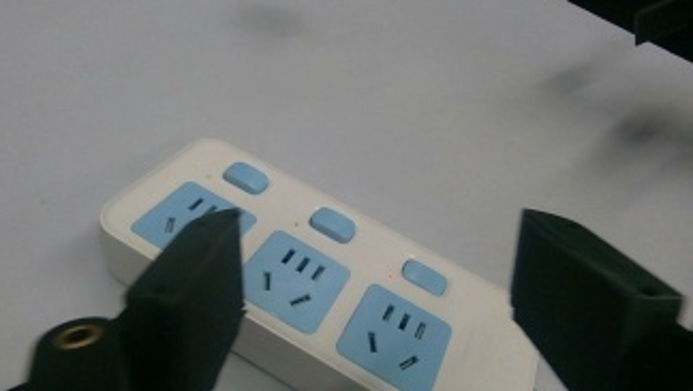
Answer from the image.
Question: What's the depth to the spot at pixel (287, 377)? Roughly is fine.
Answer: approximately 0.16m

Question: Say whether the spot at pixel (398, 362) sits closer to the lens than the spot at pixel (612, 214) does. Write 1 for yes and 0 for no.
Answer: 1

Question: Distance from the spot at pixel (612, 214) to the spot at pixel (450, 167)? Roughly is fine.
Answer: approximately 0.11m

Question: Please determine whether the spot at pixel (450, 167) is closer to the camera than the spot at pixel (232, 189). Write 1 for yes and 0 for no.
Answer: 0

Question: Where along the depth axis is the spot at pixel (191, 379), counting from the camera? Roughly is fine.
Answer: approximately 0.07m

